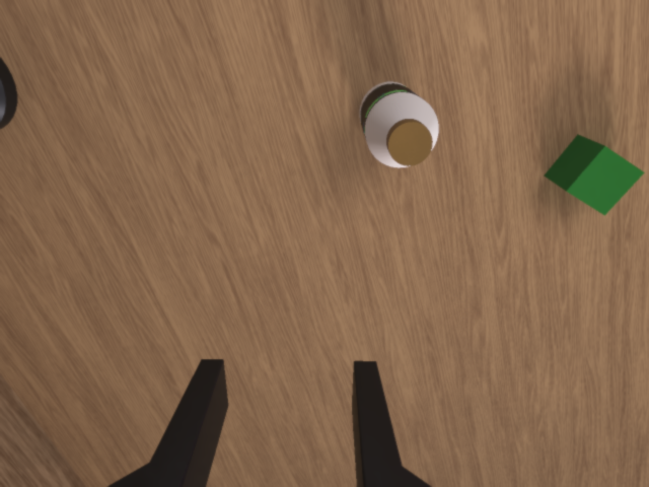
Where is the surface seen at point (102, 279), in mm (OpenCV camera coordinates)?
(-251, 41, 498)

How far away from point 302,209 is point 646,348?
446 mm

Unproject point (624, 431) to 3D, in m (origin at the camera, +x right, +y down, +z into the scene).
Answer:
(0.402, 0.252, 0.589)

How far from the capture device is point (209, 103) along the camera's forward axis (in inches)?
16.22

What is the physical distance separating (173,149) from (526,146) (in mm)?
344

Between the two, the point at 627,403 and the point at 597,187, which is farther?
the point at 627,403

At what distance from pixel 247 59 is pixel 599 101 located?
1.067ft

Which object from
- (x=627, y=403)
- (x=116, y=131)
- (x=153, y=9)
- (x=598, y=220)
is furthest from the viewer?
(x=627, y=403)

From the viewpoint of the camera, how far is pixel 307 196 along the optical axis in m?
0.45

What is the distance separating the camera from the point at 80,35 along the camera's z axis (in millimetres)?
388

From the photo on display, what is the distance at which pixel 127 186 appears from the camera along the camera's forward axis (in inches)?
17.67

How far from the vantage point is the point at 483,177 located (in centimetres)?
43.9

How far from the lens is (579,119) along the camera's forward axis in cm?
41.3

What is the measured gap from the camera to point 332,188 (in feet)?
1.46

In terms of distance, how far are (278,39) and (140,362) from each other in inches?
16.29

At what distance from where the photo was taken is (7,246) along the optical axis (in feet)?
1.58

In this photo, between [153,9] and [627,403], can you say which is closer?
[153,9]
